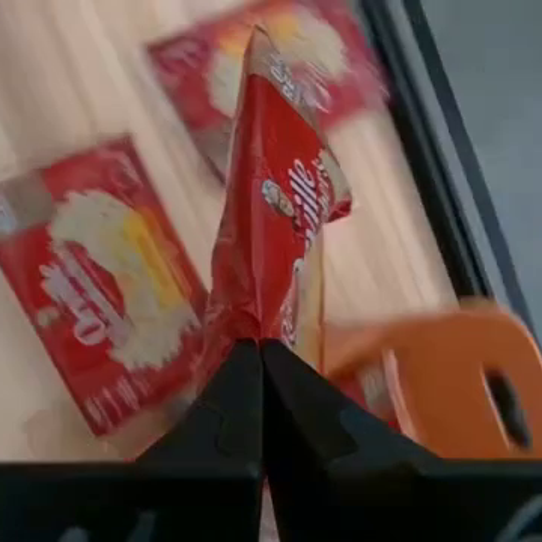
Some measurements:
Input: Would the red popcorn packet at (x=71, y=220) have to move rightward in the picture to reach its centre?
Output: yes
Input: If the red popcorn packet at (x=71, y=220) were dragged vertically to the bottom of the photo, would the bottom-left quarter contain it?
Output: yes
